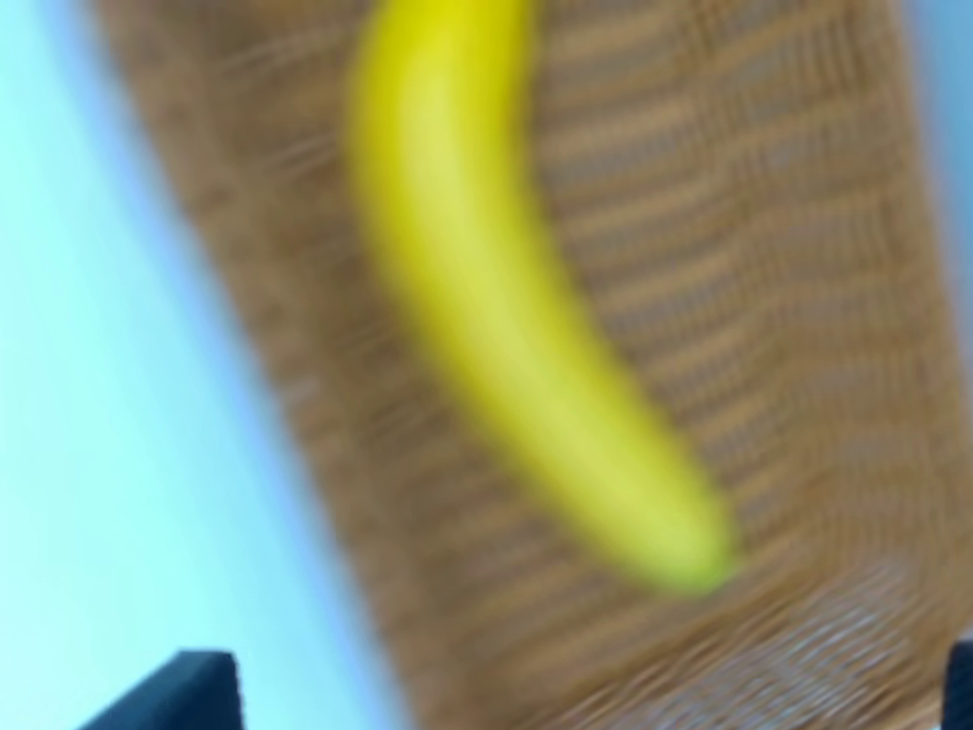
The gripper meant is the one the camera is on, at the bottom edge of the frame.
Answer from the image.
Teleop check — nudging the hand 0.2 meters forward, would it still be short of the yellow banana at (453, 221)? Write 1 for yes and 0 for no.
0
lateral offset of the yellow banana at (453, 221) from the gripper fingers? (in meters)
left by 0.030
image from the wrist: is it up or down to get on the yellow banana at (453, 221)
up
